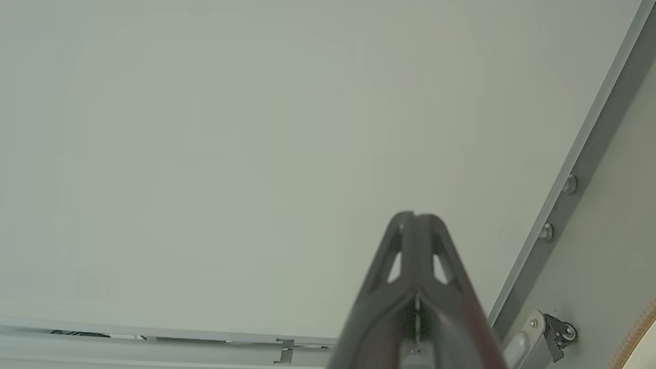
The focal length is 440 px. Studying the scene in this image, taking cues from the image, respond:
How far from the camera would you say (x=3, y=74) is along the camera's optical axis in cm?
60.4

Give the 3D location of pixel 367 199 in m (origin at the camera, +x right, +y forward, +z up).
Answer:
(0.068, 0.733, -0.026)

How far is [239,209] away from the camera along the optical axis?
72.9cm

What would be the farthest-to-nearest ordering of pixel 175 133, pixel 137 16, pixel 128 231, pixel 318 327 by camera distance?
pixel 318 327
pixel 128 231
pixel 175 133
pixel 137 16

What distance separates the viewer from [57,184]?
69.2 centimetres

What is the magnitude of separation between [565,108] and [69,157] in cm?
72.7

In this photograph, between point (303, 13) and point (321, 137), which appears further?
point (321, 137)

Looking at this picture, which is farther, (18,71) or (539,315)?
(539,315)

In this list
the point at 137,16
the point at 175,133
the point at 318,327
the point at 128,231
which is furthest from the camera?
the point at 318,327

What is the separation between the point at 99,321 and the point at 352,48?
0.653 meters

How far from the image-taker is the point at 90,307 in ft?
2.698

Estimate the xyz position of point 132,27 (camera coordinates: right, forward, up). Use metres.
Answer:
(-0.234, 0.578, 0.190)

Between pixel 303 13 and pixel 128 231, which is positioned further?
pixel 128 231

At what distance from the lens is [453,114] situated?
2.128ft

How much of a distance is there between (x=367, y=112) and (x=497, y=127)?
0.204 m

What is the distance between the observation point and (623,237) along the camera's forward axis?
626mm

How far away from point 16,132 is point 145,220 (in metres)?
0.199

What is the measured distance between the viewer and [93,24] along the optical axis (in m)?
0.575

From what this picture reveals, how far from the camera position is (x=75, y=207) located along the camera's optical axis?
714 mm

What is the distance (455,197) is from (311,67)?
32.0 cm

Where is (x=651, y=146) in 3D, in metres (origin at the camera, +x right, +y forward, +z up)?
(0.482, 0.589, 0.058)

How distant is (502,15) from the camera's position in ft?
1.870

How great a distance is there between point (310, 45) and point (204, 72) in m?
0.143
